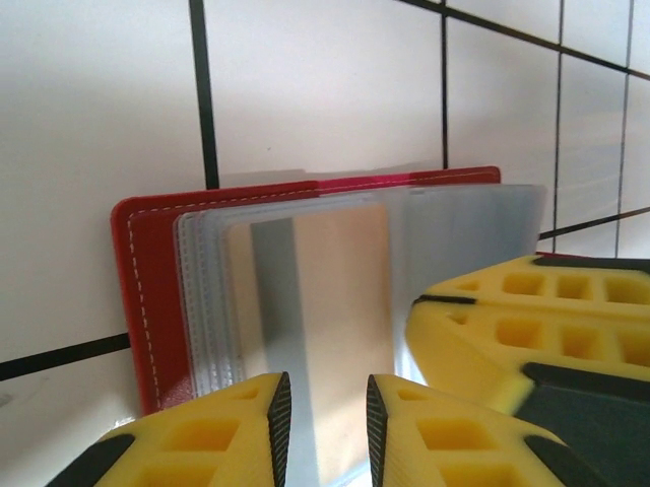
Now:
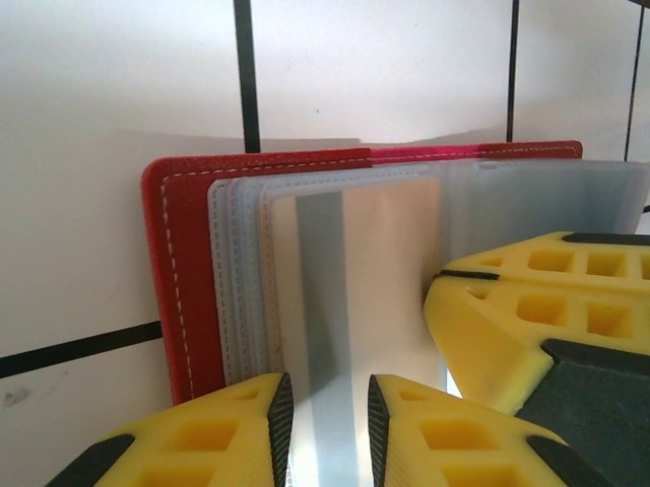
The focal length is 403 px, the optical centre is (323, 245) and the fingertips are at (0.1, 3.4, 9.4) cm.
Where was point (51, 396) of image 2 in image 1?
[31, 400]
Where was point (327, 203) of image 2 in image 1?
[281, 229]
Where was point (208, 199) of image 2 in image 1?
[175, 229]
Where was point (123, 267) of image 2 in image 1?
[93, 288]
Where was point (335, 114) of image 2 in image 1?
[285, 150]
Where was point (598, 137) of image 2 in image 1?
[528, 162]
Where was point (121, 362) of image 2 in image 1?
[93, 370]
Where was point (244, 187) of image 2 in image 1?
[209, 217]
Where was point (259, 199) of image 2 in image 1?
[215, 227]
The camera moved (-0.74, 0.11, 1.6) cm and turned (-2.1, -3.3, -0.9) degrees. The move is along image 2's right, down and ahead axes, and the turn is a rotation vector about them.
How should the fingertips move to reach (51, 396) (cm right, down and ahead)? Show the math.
Match in image 1: (31, 400)
Lens distortion: small
With the camera's turn undone = (31, 400) rotated by (2.1, 3.3, 0.9) degrees = (66, 374)
Parallax in y = 374 − 396 = -22 px
Pixels from centre = 374 − 245 = 129 px
Depth = (focal length × move down − pixels from centre × move ahead) ÷ parallax = (403 × 0.11 − 129 × 1.6) ÷ (-22) = (44.33 − 206.4) ÷ (-22) = -162.07 ÷ (-22) = 7.4 cm
Right of the camera = (x − centre x) × depth ÷ focal length = (51 − 323) × 7.4 ÷ 403 = -5.0 cm
Down from the camera = (y − centre y) × depth ÷ focal length = (396 − 245) × 7.4 ÷ 403 = 2.8 cm
Offset = (right, down, depth) − fingertips = (-5.0, 2.8, 7.4) − (0.1, 3.4, 9.4) = (-5.1, -0.6, -2.0) cm
If I closed now, would that point be between the fingertips? no
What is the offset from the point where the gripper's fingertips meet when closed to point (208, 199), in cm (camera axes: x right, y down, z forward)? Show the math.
Match in image 1: (175, 229)
Lens distortion: small, but the parallax is too slight for a reliable depth
Depth by eye ≈ 8.1 cm
Right of the camera = (x − centre x) × depth ÷ focal length = (208 − 323) × 8.1 ÷ 403 = -2.3 cm
Down from the camera = (y − centre y) × depth ÷ focal length = (199 − 245) × 8.1 ÷ 403 = -0.9 cm
Offset = (right, down, depth) − fingertips = (-2.3, -0.9, 8.1) − (0.1, 3.4, 9.4) = (-2.4, -4.3, -1.3) cm
If I closed now, would that point be between the fingertips? no
